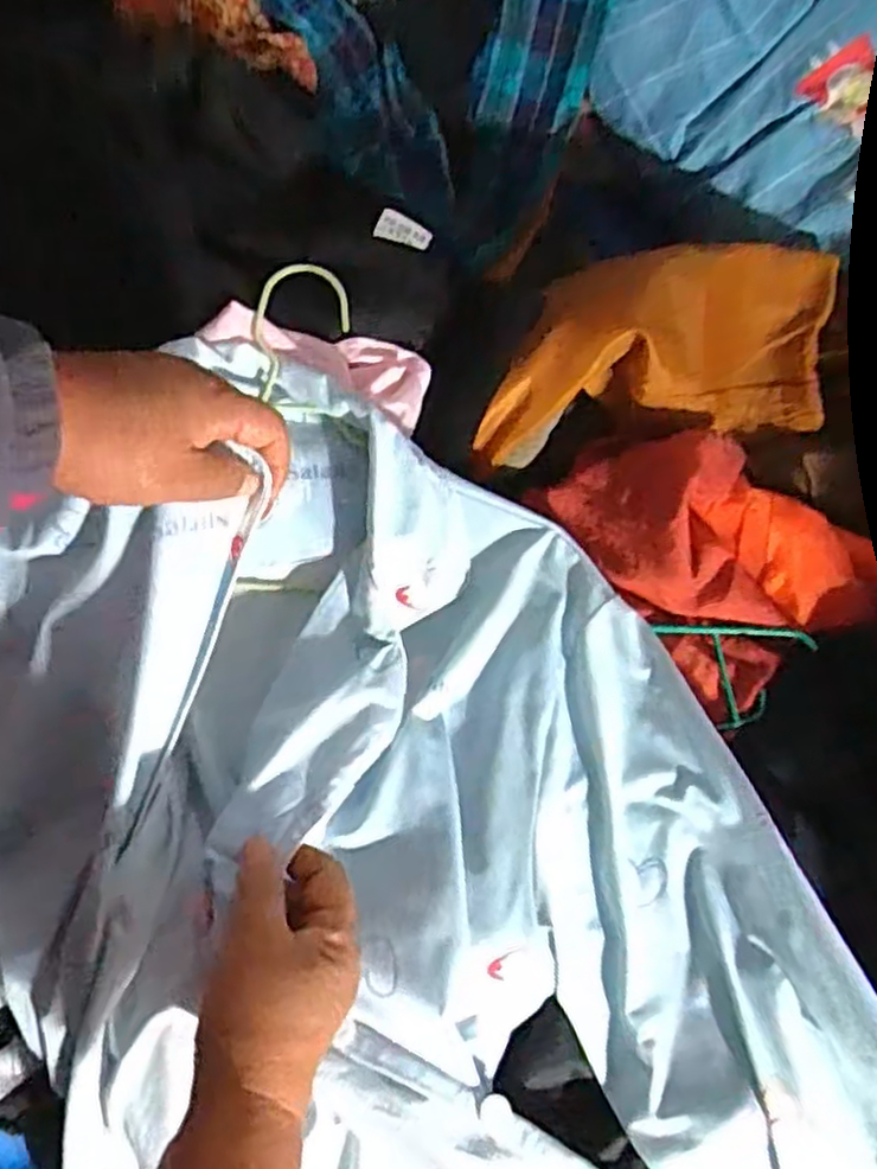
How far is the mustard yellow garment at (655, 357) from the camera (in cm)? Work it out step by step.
Edges: (472, 442), (821, 398)
Actual span ≈ 23.0 cm
Span in pixels = √((821 − 472)² + (442 − 398)²) = 352 px
Focal length ≈ 850 px
Depth = focal length × actual span / span in pixels = 850 × 23.0 / 352 = 55.5 cm
